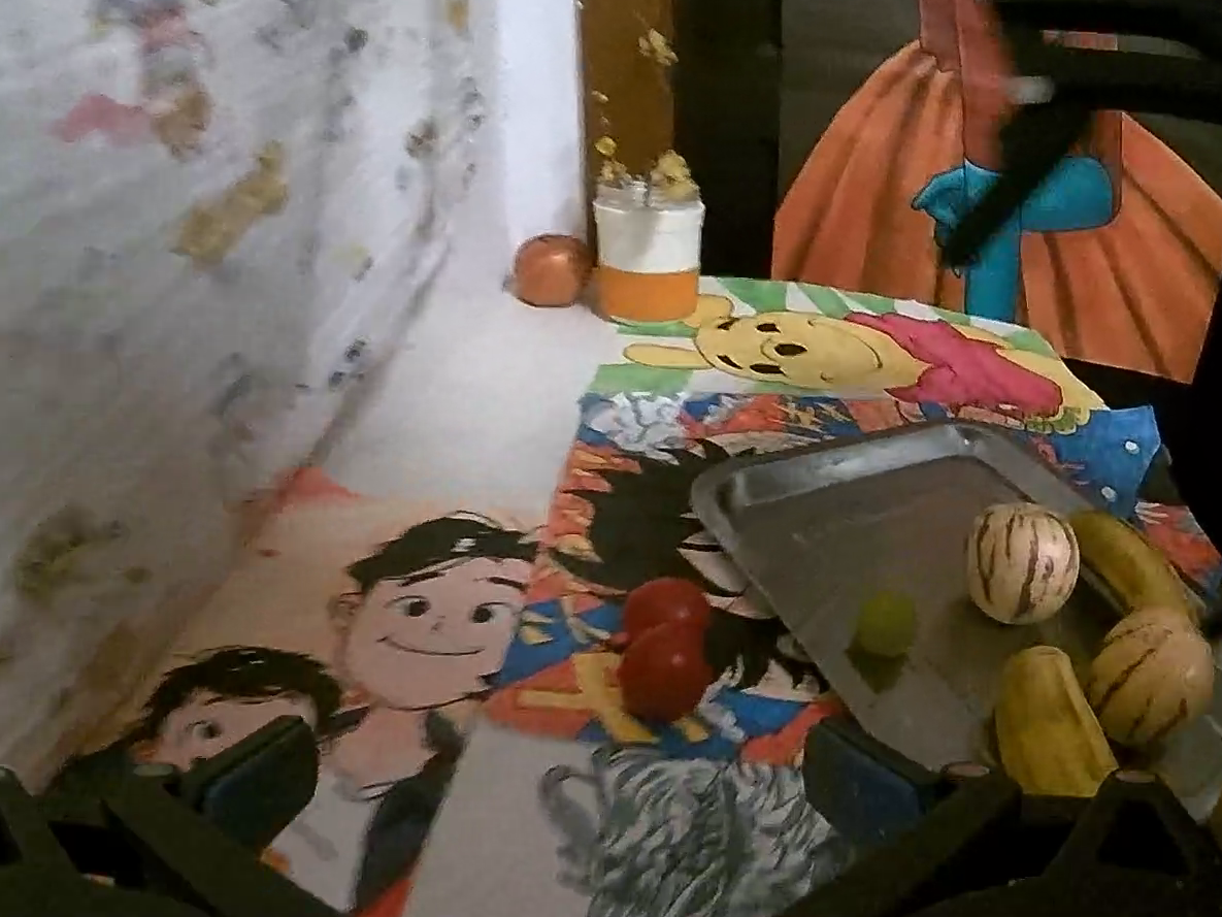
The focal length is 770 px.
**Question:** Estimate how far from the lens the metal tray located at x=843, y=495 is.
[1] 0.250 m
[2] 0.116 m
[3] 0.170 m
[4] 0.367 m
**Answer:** [4] 0.367 m

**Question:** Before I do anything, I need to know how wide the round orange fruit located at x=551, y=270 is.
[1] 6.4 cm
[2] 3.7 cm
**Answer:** [1] 6.4 cm

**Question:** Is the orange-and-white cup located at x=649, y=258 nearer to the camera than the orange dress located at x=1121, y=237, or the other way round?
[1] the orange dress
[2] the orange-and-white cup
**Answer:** [2] the orange-and-white cup

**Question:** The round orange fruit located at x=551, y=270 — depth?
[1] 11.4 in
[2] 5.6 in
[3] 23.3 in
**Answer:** [3] 23.3 in

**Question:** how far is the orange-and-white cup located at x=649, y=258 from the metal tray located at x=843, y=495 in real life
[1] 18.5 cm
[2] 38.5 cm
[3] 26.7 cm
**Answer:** [3] 26.7 cm

